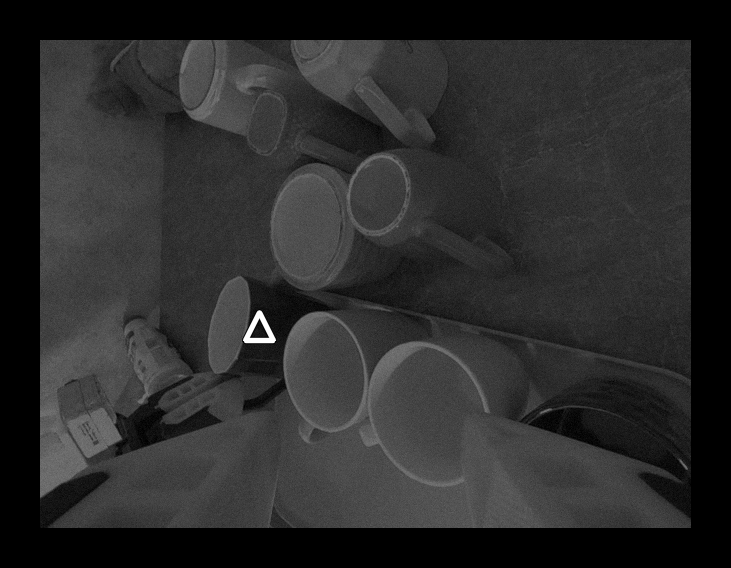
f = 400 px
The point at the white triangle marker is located 9 inches from the end effector's fingertips.
